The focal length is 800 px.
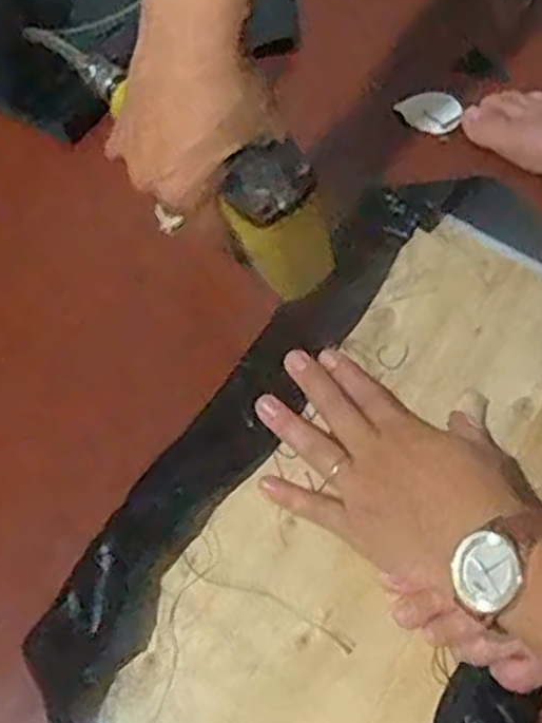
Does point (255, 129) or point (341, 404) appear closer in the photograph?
point (255, 129)

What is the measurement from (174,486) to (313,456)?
8.6 centimetres

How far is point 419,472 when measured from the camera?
44.5cm

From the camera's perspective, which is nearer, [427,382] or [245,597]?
[245,597]

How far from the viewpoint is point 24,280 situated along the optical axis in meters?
0.665

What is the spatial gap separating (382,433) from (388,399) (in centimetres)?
2.9

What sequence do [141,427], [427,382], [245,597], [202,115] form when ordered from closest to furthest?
[202,115] < [245,597] < [427,382] < [141,427]

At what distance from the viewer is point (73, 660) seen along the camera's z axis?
437mm

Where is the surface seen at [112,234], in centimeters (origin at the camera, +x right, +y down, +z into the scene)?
(-13.4, -10.7, 68.2)

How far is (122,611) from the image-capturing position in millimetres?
453

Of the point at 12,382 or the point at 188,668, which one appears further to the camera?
the point at 12,382

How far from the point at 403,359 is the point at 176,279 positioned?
0.208m

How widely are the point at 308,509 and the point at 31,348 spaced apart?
27.4 centimetres

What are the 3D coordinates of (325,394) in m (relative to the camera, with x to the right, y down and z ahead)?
(0.034, 0.020, 0.497)

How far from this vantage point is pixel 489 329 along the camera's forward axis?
0.554 meters

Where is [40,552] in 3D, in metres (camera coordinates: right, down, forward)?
(-0.156, 0.130, 0.550)

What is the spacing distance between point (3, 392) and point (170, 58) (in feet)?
1.001

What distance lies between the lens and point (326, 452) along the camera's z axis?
1.565 feet

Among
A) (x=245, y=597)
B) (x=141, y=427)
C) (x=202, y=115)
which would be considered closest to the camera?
(x=202, y=115)

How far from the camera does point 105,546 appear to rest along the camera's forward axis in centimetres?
46.7

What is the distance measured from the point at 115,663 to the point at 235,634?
68 mm

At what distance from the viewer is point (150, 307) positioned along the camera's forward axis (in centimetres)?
63.8

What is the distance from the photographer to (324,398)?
0.496 metres
